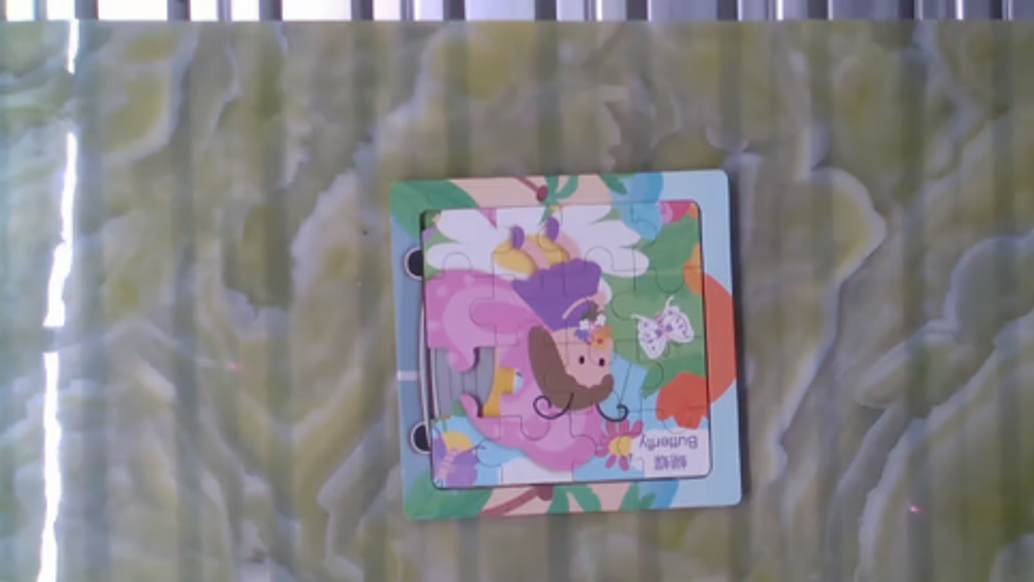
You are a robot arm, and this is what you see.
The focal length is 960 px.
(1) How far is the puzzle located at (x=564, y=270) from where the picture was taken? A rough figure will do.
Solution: Roughly 42 centimeters.
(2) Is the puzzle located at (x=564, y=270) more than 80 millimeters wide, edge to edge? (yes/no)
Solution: Yes
